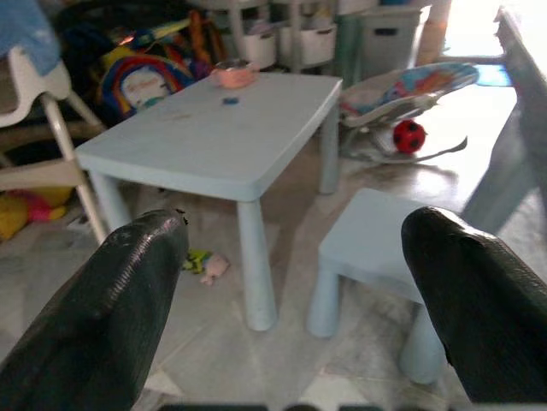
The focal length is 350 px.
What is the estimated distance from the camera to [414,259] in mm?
93

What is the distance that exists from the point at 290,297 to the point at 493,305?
0.97 meters

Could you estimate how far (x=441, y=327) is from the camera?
0.266ft

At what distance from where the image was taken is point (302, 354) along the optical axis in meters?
0.85

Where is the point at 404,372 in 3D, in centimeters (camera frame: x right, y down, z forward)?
(30.1, 39.1, 79.7)

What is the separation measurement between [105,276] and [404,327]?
0.95 meters

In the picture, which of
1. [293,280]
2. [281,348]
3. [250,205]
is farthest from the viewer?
[293,280]

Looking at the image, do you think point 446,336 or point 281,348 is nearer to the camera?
point 446,336

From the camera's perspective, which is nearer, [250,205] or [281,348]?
[250,205]

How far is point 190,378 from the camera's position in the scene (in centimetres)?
83.1

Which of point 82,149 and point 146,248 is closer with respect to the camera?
point 146,248

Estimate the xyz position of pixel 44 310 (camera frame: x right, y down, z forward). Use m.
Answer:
(-0.041, 0.019, 0.061)

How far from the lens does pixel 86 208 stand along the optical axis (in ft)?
3.29

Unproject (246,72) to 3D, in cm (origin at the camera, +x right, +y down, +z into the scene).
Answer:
(-9.6, -43.7, 113.9)

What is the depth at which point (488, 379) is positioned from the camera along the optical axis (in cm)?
6.5

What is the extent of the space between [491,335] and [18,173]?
3.870 ft

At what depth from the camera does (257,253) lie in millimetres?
783

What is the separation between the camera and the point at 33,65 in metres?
0.92

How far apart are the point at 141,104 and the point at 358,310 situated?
3.308 ft

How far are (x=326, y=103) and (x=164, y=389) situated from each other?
33.99 inches

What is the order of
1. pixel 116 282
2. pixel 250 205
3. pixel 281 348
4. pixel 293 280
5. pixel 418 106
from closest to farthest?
1. pixel 116 282
2. pixel 250 205
3. pixel 281 348
4. pixel 293 280
5. pixel 418 106

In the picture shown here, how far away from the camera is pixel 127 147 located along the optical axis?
0.84 m

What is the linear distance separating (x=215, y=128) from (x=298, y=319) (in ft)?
1.82
